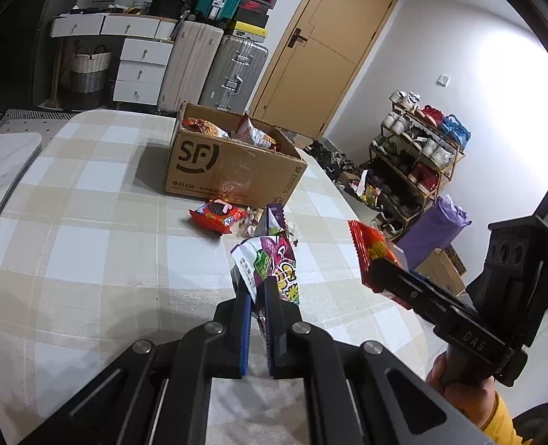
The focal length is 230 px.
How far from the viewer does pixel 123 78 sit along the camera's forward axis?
107.1cm

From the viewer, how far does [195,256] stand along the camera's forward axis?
27.6 cm

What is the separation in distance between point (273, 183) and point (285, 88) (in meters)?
2.041

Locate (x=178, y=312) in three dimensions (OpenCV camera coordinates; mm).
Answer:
(-98, 94, 214)

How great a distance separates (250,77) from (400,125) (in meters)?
1.114

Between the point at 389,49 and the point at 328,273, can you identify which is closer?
the point at 328,273

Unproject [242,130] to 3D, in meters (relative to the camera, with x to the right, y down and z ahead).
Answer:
(-0.055, -0.165, 0.391)

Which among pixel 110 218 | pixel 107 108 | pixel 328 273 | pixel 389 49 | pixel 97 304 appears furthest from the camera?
pixel 389 49

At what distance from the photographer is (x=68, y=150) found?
28.5 cm

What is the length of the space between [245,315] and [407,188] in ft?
5.855

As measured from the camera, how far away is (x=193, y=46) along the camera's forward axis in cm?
109.6

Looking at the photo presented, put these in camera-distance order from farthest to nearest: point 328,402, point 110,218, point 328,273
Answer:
point 328,273, point 110,218, point 328,402

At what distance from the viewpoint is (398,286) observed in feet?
0.484

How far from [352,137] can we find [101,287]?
7.905ft

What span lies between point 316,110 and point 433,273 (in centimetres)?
193.1

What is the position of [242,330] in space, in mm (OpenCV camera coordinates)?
(-12, 45, 88)

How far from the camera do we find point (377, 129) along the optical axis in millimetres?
1909

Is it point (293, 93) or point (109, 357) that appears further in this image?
point (293, 93)

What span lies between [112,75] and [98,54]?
0.219 metres

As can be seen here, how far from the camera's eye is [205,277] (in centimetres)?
26.2

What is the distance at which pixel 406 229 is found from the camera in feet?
4.948

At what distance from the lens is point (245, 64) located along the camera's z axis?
128.9 cm

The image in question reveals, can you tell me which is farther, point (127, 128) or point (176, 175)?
point (127, 128)
